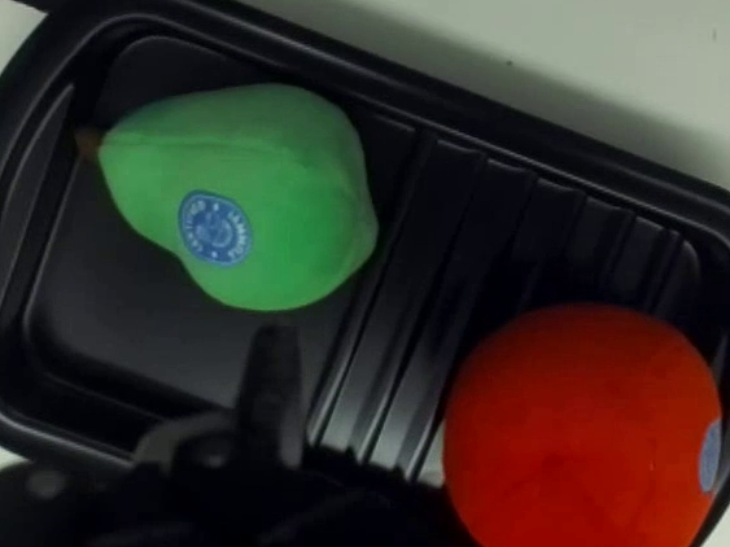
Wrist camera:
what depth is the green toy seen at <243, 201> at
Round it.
around 25 centimeters

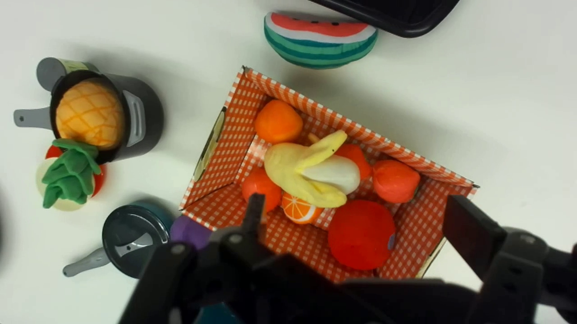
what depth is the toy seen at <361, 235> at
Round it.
around 40 centimeters

